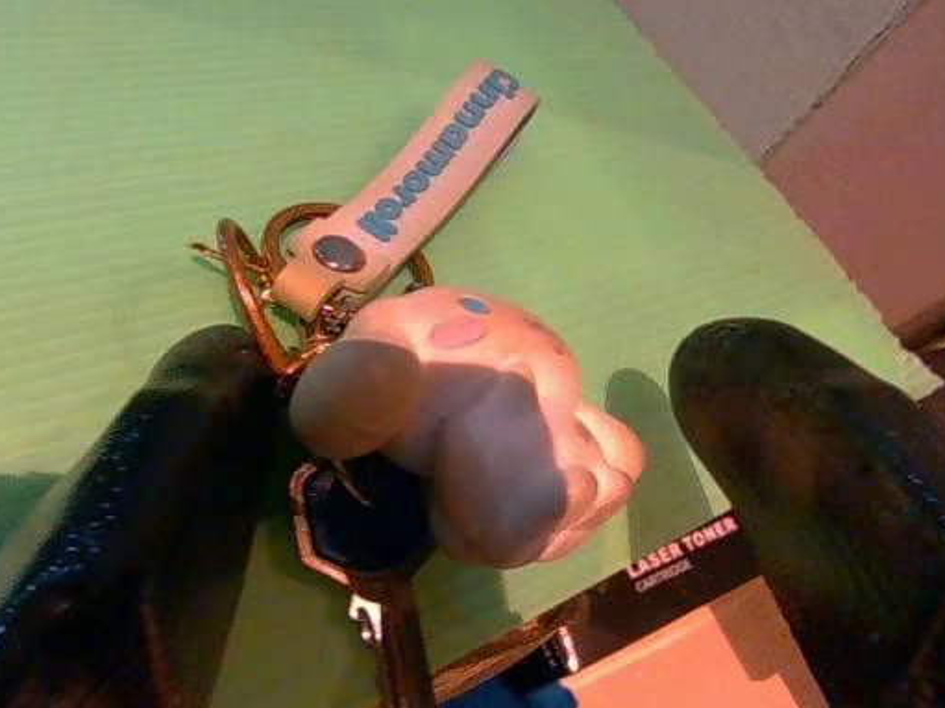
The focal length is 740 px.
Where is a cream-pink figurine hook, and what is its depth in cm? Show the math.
Location: (448, 379)
Edges: (348, 327), (605, 521)
Apparent size = sqrt((605 - 348)^2 + (521 - 327)^2) = 322 px
Actual size: about 4.0 cm
Depth = focal length * actual size / apparent size = 740 * 4.0 / 322 = 9.2 cm
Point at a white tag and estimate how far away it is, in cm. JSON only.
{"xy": [346, 254], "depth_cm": 11.0}
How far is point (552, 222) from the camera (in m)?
0.143
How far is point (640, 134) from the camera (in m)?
0.171
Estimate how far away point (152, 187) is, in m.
0.120
